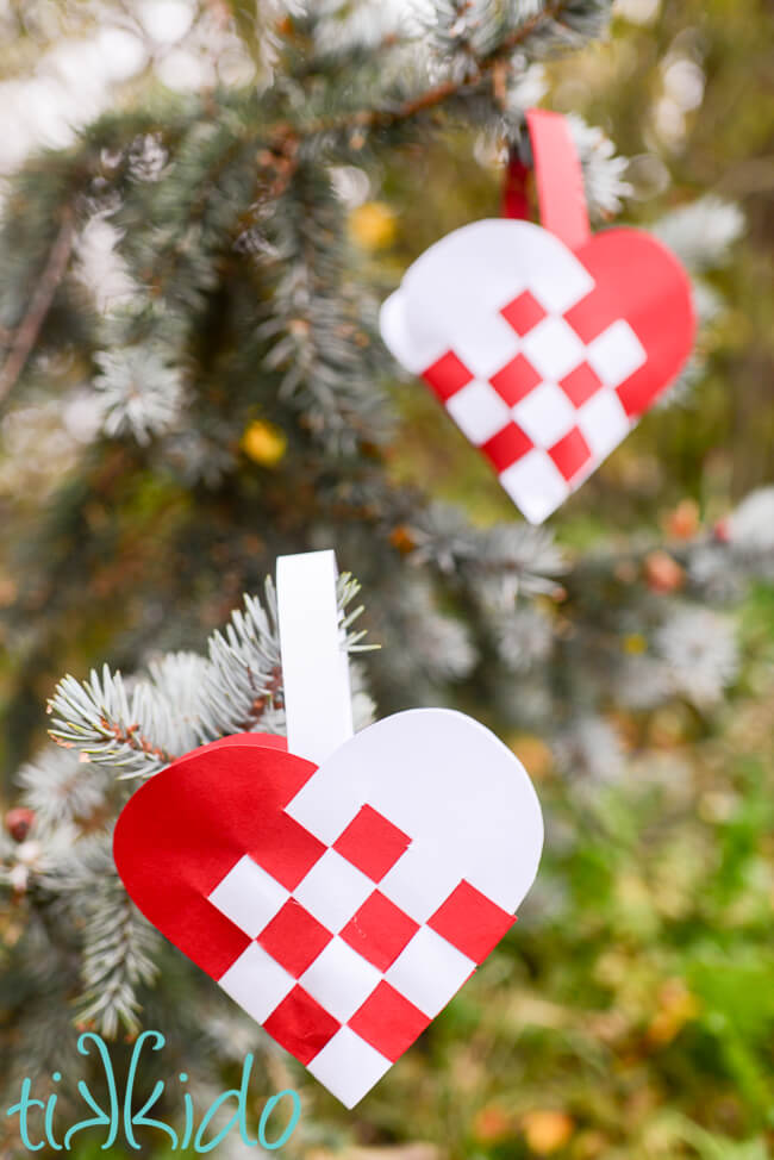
To grasp the woven paper heart ornament at 334,858, what opening width is needed? Measure in meters. Round it. Digits only.
0.11
checking depth order, the red paper handle loop at 551,180 or the white paper handle loop at 312,656 nearer the camera?
white paper handle loop
Determine the length of the white paper handle loop at 312,656. Measure in meters. Round it. Digits only.
0.05
Figure out the length of the red paper handle loop at 551,180. Measure in meters. Round it. Digits only.
0.05
